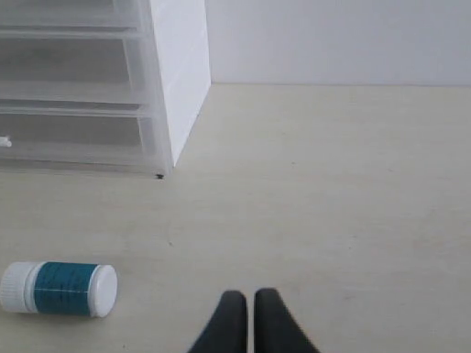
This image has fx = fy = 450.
- How wide is the small teal-blue plastic bottle at 58,290 from the gripper's point of view, in cm?
- 3.6 centimeters
- So how far away from us is the small teal-blue plastic bottle at 58,290 in this picture, in cm?
- 31.0 centimeters
